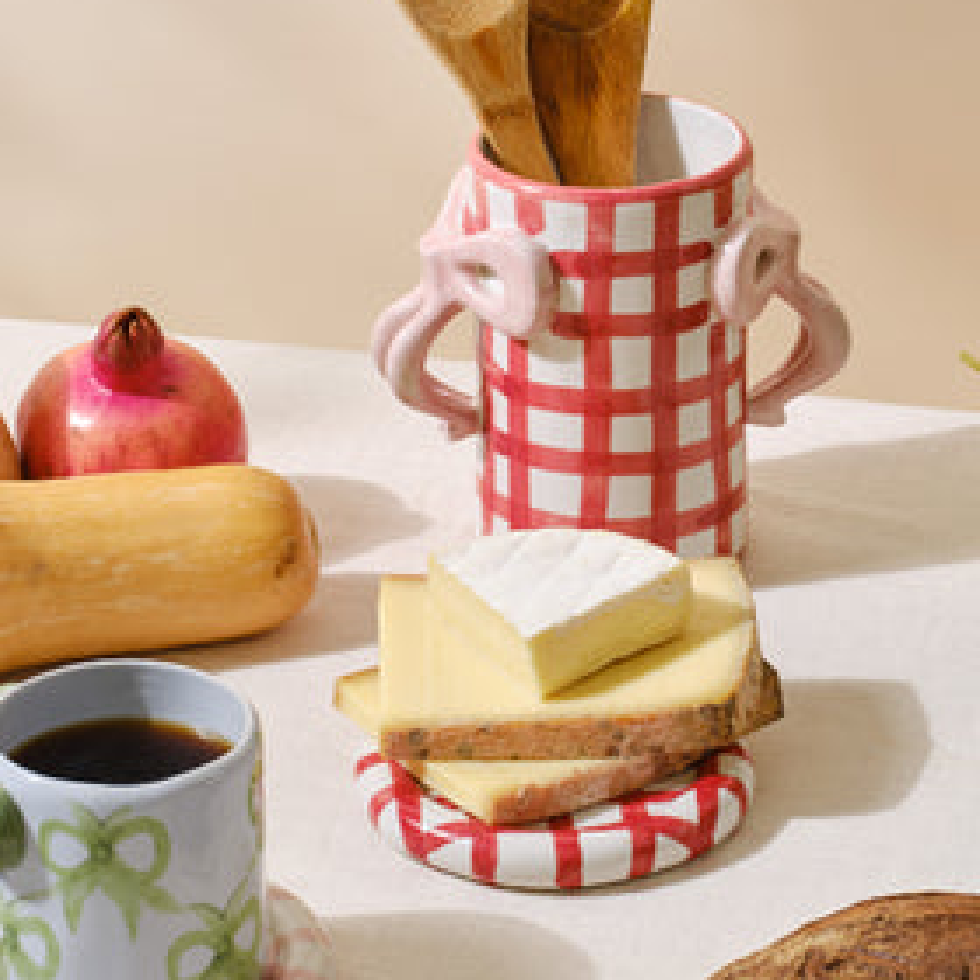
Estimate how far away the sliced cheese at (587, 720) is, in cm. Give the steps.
Endpoints: (380, 688), (772, 667)
Actual size ≈ 18.8 cm
Size in the image = √((772 − 380)² + (688 − 667)²) = 393 px
Focal length ≈ 2280 px
Depth = focal length × actual size ÷ size in the image = 2280 × 18.8 ÷ 393 = 109.1 cm
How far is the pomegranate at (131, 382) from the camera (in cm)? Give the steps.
Endpoints: (15, 416), (245, 417)
Actual size ≈ 13.3 cm
Size in the image = √((245 − 15)² + (417 − 416)²) = 230 px
Depth = focal length × actual size ÷ size in the image = 2280 × 13.3 ÷ 230 = 131.8 cm
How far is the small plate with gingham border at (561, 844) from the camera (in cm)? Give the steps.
Endpoints: (365, 810), (749, 810)
Actual size ≈ 17.9 cm
Size in the image = 749 − 365 = 384 px
Depth = focal length × actual size ÷ size in the image = 2280 × 17.9 ÷ 384 = 106.3 cm
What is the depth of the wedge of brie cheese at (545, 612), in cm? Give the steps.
Endpoints: (433, 589), (692, 591)
Actual size ≈ 12.7 cm
Size in the image = √((692 − 433)² + (591 − 589)²) = 259 px
Depth = focal length × actual size ÷ size in the image = 2280 × 12.7 ÷ 259 = 111.8 cm
